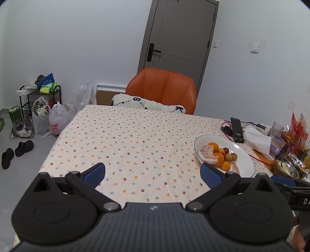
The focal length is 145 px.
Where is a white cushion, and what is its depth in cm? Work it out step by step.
Pixel: (149, 104)
Endpoints: (112, 99), (184, 108)
Size in pixels = √((184 - 112)² + (108 - 99)²) = 73 px
True size ≈ 46.3 cm
Distance = focal length · true size / size in pixels = 145 · 46.3 / 73 = 92.0 cm
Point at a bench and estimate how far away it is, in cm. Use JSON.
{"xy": [136, 139], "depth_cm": 42.5}
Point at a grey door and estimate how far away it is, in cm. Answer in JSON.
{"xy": [180, 35], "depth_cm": 149.7}
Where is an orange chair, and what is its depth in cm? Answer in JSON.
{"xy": [162, 87], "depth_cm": 96.4}
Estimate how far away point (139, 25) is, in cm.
137.9
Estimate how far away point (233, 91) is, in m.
1.249
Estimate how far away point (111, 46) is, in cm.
145.6
